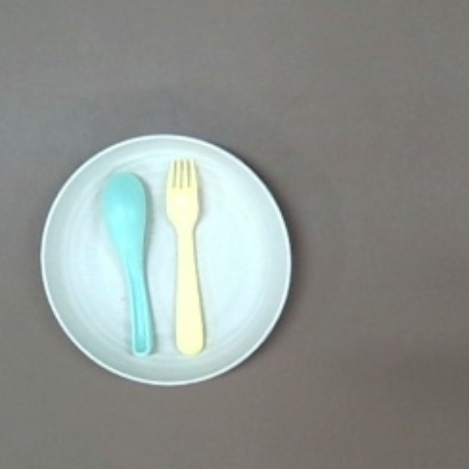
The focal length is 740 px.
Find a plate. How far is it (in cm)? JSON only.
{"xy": [244, 249], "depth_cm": 60.0}
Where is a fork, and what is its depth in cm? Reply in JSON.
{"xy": [184, 175], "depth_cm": 59.2}
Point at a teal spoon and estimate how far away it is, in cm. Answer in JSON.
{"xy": [125, 198], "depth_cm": 58.5}
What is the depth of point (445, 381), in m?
0.608
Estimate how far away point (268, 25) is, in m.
0.587
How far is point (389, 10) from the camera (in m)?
0.584
